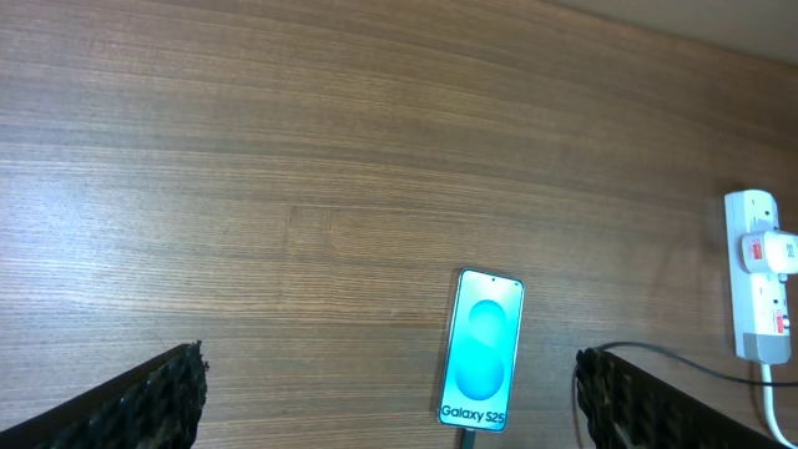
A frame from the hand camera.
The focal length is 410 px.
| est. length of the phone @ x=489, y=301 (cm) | 14.4 |
